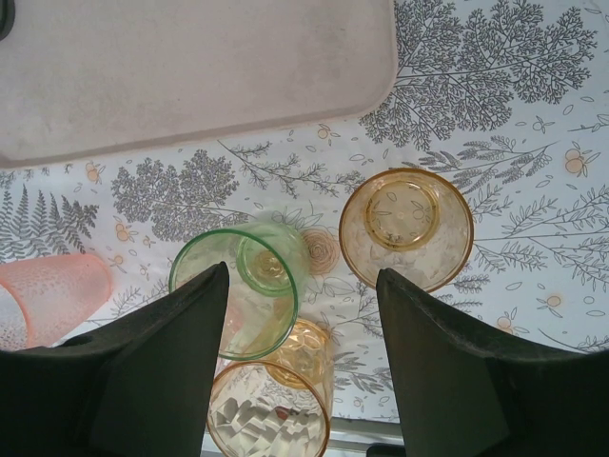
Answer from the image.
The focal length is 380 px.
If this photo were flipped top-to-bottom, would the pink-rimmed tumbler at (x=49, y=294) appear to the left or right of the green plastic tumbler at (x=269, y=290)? left
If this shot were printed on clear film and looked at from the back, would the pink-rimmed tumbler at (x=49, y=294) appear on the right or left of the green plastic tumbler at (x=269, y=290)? right
